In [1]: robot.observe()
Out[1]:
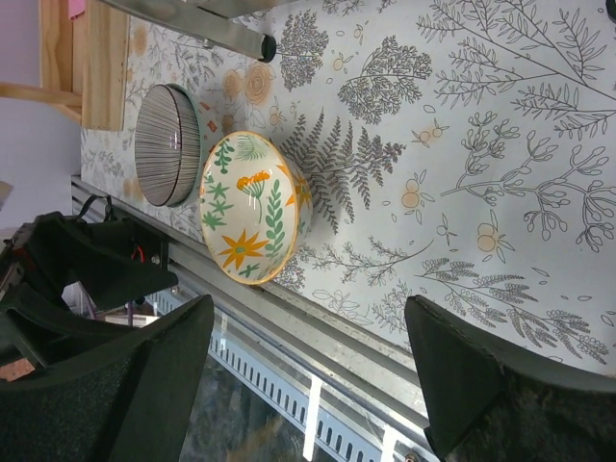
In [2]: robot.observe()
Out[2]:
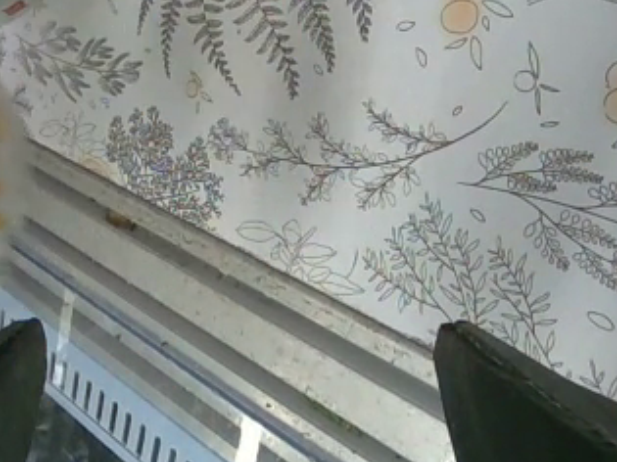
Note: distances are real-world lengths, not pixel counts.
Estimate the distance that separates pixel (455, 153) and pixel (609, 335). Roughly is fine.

They're about 7 cm apart.

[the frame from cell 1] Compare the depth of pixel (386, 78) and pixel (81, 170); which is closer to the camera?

Pixel (386, 78).

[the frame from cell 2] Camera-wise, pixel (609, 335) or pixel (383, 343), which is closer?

Pixel (609, 335) is closer.

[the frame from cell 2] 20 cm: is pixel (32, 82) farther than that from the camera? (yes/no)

Yes

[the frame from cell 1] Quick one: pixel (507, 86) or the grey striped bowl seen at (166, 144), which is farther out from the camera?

the grey striped bowl seen at (166, 144)

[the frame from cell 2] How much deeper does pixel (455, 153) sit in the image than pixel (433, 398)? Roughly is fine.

It's 15 cm deeper.

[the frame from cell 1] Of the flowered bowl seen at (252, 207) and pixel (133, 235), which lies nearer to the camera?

The flowered bowl seen at (252, 207) is in front.

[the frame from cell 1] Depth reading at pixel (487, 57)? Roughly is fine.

Maybe 22 cm.

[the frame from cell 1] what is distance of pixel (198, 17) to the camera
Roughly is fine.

Maybe 28 cm.

